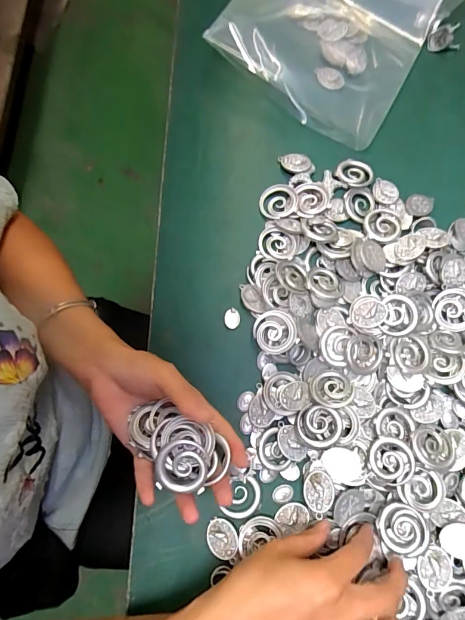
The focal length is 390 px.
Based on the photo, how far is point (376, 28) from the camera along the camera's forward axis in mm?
459

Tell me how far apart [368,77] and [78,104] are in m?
1.201

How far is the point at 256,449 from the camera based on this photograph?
347 millimetres

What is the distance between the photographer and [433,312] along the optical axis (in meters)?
0.376

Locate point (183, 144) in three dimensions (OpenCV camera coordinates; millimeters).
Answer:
(-54, -181, 435)

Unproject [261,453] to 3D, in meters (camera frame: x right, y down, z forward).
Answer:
(0.026, 0.128, 0.346)

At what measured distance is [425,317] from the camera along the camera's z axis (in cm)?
37.4

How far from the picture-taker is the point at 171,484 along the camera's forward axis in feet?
0.911

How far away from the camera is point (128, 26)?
1.411m

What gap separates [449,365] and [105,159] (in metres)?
1.180

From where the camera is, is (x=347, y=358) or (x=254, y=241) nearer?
(x=347, y=358)

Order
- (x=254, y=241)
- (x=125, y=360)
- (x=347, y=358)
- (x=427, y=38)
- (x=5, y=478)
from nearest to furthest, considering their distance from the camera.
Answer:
(x=5, y=478), (x=125, y=360), (x=347, y=358), (x=254, y=241), (x=427, y=38)

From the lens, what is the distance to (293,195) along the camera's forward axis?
1.336 feet

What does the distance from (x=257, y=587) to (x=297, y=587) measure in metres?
0.026

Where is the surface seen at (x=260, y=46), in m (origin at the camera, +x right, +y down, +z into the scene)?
(0.029, -0.274, 0.415)

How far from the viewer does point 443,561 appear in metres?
0.315

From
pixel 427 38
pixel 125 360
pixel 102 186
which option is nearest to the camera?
pixel 125 360

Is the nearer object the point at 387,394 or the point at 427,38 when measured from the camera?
the point at 387,394

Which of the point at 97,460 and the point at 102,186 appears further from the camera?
the point at 102,186

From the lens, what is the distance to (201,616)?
10.02 inches

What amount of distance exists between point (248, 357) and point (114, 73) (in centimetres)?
139.1

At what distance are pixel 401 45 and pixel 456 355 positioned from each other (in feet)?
1.167

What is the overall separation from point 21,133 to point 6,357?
1242 mm
